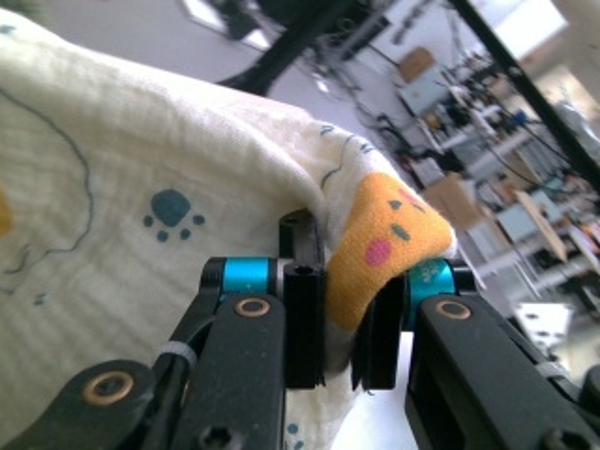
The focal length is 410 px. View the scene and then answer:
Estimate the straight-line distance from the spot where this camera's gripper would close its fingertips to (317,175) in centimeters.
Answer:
2.2

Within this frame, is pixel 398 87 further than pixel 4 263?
Yes

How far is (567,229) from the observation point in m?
4.458

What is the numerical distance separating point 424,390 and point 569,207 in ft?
17.437

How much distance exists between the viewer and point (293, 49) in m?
1.530

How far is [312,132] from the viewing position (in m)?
0.126

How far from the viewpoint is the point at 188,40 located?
1.957m

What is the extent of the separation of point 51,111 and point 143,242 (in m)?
0.048

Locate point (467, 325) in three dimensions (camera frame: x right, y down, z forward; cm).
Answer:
(2.8, 1.7, 6.8)

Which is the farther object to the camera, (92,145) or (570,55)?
(570,55)

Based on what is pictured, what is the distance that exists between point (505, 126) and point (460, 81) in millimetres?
641

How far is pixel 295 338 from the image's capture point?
0.082 metres

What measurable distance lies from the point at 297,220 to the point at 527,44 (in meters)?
5.444

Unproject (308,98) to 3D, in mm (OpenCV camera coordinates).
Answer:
(55, -859, 2763)

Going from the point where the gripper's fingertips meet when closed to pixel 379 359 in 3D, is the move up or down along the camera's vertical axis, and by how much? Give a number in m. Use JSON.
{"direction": "down", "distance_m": 0.021}

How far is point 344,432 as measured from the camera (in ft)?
1.327

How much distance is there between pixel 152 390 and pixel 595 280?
5310 millimetres

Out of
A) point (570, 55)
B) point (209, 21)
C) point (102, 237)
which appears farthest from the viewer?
point (570, 55)

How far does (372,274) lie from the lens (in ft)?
0.259

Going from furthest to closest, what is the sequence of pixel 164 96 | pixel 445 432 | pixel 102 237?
pixel 102 237 → pixel 164 96 → pixel 445 432

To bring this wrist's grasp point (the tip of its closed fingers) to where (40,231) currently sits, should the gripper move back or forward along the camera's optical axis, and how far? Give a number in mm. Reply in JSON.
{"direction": "forward", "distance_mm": 25}

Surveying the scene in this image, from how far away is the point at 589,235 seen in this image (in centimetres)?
440.4

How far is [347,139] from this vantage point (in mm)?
116

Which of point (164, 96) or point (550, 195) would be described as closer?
point (164, 96)

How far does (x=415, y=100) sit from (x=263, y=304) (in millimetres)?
4810

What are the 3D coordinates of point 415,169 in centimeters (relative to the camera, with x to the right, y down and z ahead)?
(103.2, -49.7, 368.1)

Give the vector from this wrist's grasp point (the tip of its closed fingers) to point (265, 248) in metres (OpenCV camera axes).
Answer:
(-0.017, 0.000, 0.011)
